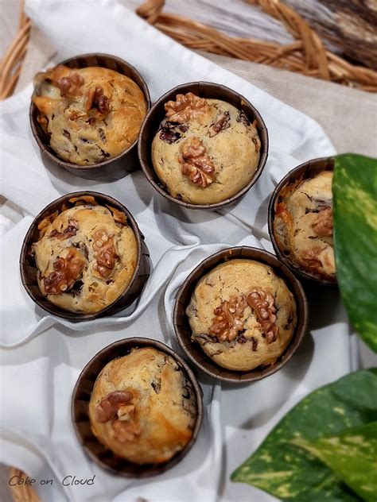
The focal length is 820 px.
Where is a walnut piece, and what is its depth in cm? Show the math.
Position in the image: (264, 312)
Opposite edges: (255, 287), (274, 340)
Apparent size = √((274 − 255)² + (340 − 287)²) = 56 px
Actual size ≈ 2.8 cm
Distance from the camera = focal length × actual size / apparent size = 820 × 2.8 / 56 = 41.0 cm
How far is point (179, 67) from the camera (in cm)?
48.4
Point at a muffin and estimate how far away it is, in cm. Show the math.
Position in the image: (84, 256)
Opposite edges: (71, 311), (93, 197)
Apparent size = √((93 − 71)² + (311 − 197)²) = 116 px
Actual size ≈ 6.2 cm
Distance from the camera = focal length × actual size / apparent size = 820 × 6.2 / 116 = 43.8 cm
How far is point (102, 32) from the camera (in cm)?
49.1
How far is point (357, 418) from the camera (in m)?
0.361
